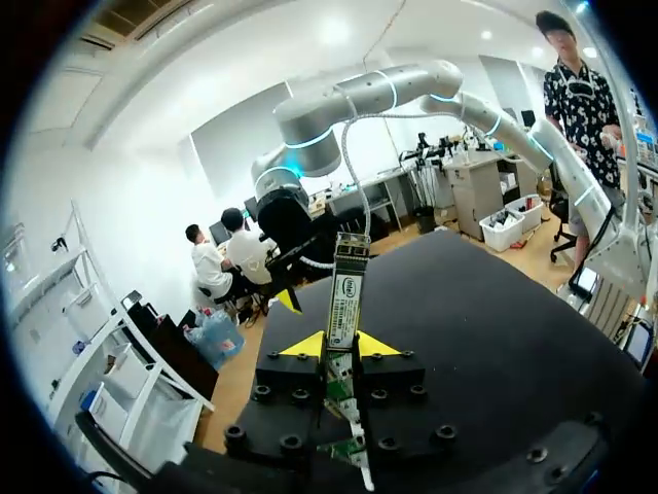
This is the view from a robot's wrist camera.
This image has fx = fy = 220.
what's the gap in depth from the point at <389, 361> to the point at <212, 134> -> 7.7ft
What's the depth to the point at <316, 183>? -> 9.0ft
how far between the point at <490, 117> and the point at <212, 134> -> 11.0ft
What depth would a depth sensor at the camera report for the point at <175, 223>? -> 7.2ft
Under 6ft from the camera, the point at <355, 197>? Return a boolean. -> False
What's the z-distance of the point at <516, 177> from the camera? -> 5.4ft
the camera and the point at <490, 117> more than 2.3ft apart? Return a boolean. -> False
